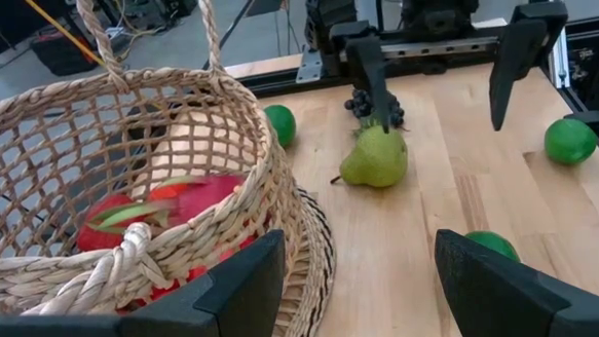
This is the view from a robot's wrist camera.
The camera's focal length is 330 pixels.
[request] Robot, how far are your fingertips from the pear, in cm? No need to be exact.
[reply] The separation between the fingertips and the pear measures 32 cm.
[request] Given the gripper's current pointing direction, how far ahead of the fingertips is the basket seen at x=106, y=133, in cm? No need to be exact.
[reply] In the gripper's forward direction, the gap from the tips to the basket measures 31 cm.
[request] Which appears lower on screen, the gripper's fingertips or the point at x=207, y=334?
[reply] In the image, the point at x=207, y=334 appears lower than the gripper's fingertips.
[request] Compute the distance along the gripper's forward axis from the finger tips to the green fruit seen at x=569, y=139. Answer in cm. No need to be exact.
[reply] Along the tool axis, the green fruit seen at x=569, y=139 sits beyond the tool tip by 30 cm.
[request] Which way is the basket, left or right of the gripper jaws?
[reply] To grasp the basket, the jaws have to slide left.
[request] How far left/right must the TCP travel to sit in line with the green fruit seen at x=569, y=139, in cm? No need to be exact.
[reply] Taken left-right from the claw, the green fruit seen at x=569, y=139 is located 28 cm to the right.
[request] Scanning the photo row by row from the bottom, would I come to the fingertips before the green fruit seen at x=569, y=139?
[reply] Yes.
